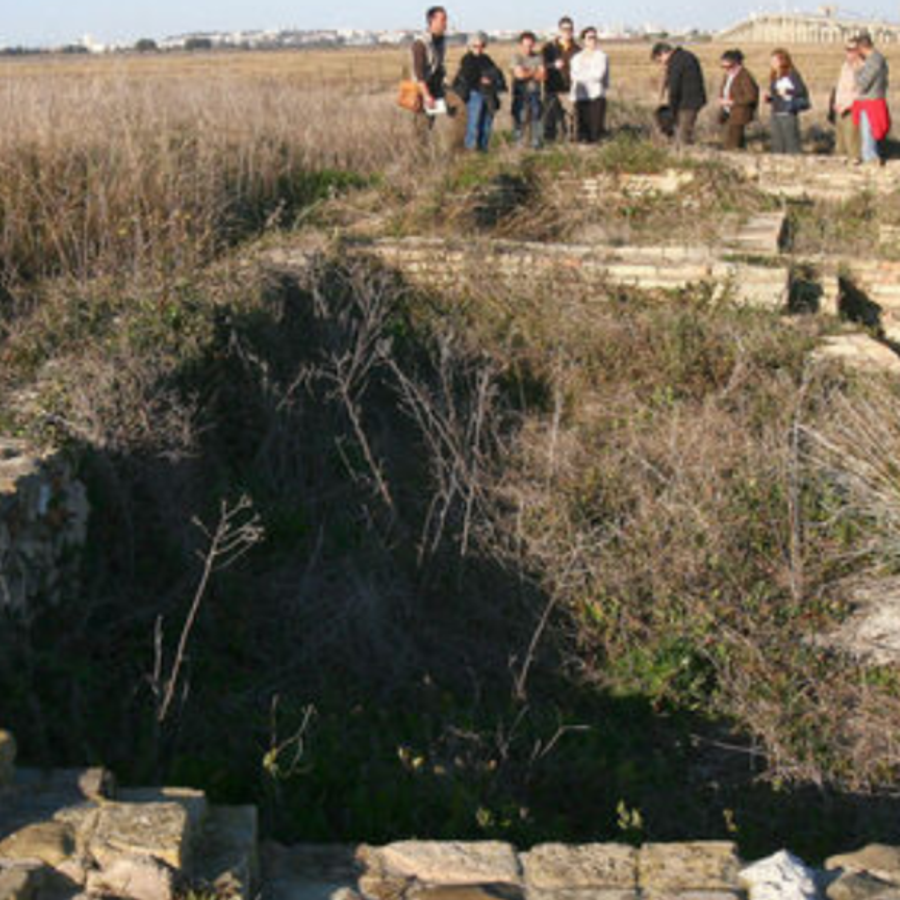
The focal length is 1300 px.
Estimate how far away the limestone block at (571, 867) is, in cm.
304.3
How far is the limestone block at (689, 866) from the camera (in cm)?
301.4
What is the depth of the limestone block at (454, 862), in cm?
308.6
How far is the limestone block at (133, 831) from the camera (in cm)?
285.9
